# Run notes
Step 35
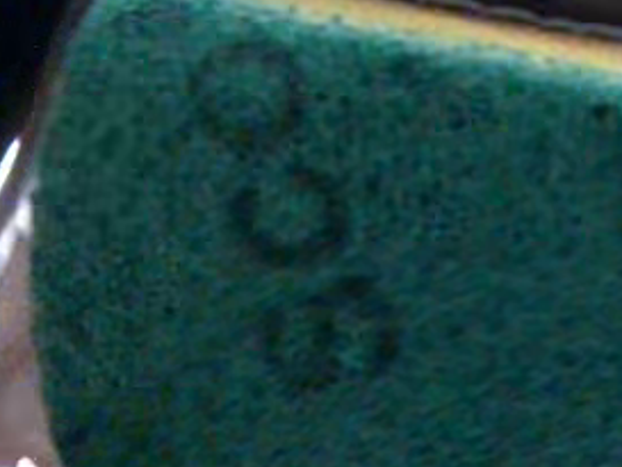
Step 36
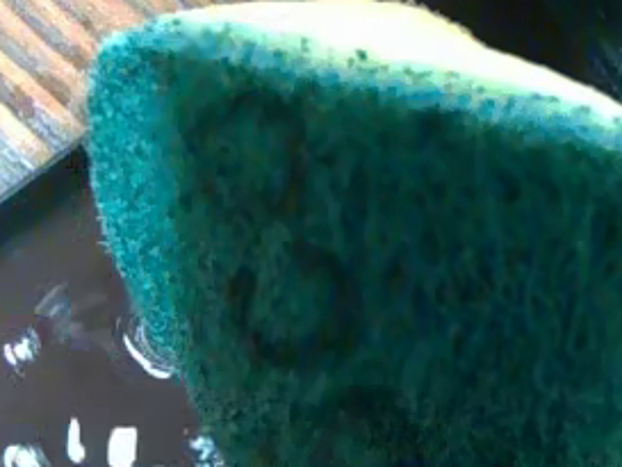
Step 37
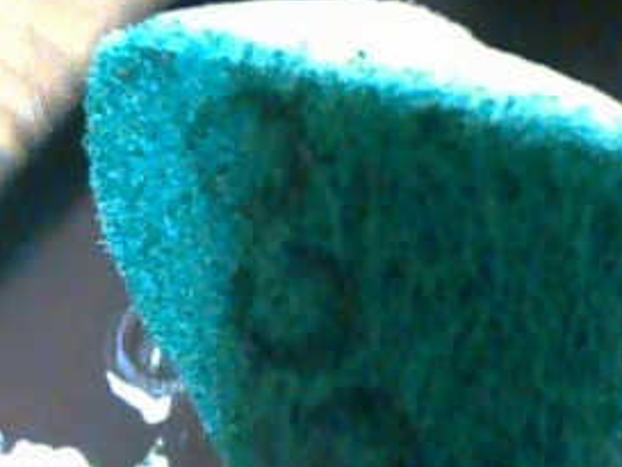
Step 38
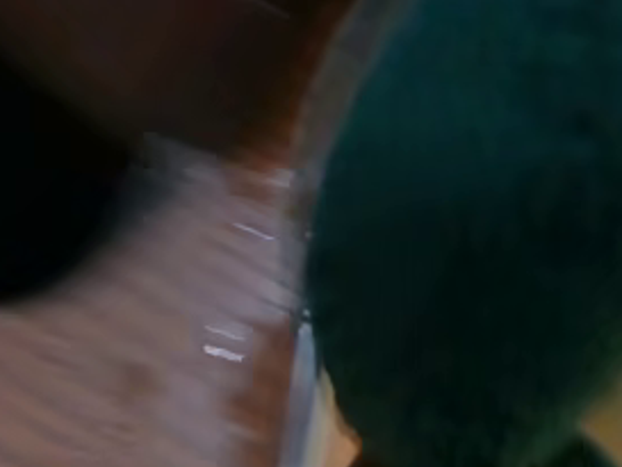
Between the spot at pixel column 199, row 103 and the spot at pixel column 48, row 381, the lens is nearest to the spot at pixel column 199, row 103.
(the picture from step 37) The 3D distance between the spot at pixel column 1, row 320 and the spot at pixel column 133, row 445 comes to 46 mm.
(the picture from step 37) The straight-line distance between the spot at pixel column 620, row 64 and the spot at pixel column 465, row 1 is 49 mm.
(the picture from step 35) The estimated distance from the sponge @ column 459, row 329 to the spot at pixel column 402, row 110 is 19 mm.
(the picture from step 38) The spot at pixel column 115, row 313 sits 144 mm from the camera.
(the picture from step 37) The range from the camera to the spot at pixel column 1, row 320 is 201 mm.
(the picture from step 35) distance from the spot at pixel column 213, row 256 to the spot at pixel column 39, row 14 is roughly 41 mm
